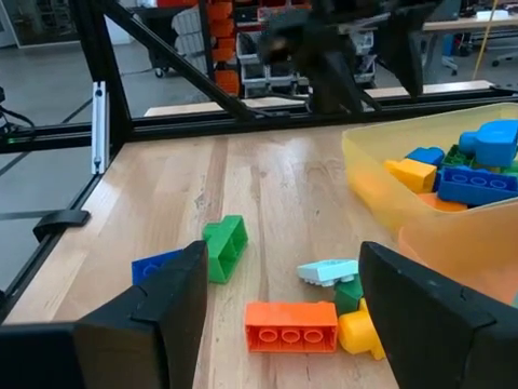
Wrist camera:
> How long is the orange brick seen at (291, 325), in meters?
About 0.063 m
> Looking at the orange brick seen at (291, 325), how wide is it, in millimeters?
About 35 mm
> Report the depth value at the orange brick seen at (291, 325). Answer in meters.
About 0.237 m
